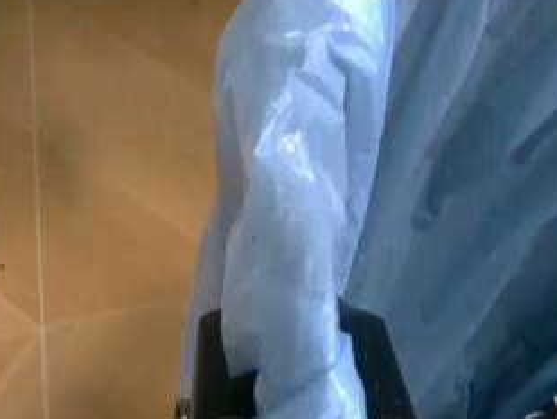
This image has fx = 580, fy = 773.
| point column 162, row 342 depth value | 51.9 cm |
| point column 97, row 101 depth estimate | 66.2 cm |
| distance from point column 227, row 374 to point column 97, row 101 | 60.2 cm |
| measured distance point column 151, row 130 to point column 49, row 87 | 13.0 cm |
